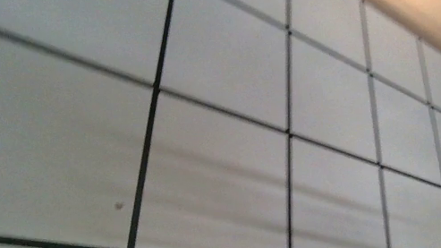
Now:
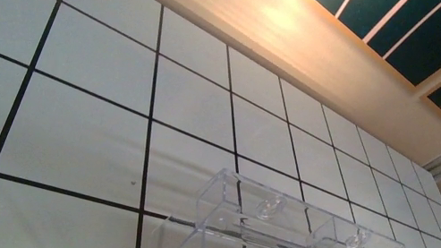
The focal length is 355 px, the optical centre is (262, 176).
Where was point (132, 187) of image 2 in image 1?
[118, 214]
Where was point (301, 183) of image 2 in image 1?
[382, 168]
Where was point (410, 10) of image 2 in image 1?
out of view
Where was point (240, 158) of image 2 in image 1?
[295, 141]
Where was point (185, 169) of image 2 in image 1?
[208, 170]
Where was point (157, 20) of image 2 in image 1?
out of view
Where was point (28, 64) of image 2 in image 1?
out of view
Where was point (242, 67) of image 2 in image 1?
out of view
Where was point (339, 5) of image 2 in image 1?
out of view
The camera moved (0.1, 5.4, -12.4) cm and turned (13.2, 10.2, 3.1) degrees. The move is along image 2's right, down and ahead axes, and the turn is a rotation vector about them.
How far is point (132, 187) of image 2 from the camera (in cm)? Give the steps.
Same point in image 1: (118, 214)
Lens distortion: small
With the camera's turn undone = (118, 214) rotated by (-13.2, -10.2, -3.1) degrees = (31, 320)
Shift in y = 320 - 187 = 133 px
Pixels from centre = 320 - 176 = 144 px
Depth = (focal length * move down - pixels from centre * move ahead) / shift = (355 * 5.4 - 144 * (-12.4)) / 133 = (1917 - (-1785.6)) / 133 = 3702.6 / 133 = 27.8 cm
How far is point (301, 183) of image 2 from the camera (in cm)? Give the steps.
Same point in image 1: (382, 168)
Lens distortion: small
With the camera's turn undone = (382, 168) rotated by (-13.2, -10.2, -3.1) degrees = (318, 245)
Shift in y = 245 - 183 = 62 px
Pixels from centre = 245 - 176 = 69 px
Depth = (focal length * move down - pixels from centre * move ahead) / shift = (355 * 5.4 - 69 * (-12.4)) / 62 = (1917 - (-855.6)) / 62 = 2772.6 / 62 = 44.7 cm
